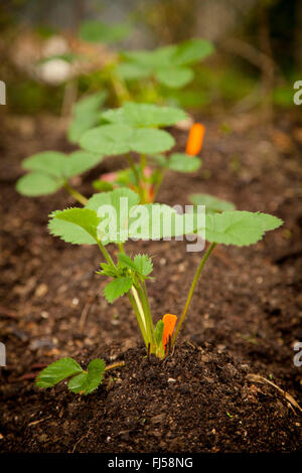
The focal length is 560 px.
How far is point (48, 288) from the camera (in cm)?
58.6
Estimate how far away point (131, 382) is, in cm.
40.9
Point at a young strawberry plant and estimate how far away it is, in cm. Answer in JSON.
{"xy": [139, 267], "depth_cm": 38.3}
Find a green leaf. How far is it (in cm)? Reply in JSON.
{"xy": [125, 140], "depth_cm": 50.3}
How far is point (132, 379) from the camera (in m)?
0.411
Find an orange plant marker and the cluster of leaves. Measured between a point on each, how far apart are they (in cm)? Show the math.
Orange plant marker: at (168, 327), depth ~ 40.3 cm
Cluster of leaves: at (152, 226), depth ~ 38.1 cm
Gap in the image plane ~ 7.4 cm
Depth gap = 40.3 - 38.1 = 2.2 cm
Total distance = sqrt(gap in the image plane**2 + depth gap**2) = sqrt(7.4**2 + 2.2**2) = 7.7 cm
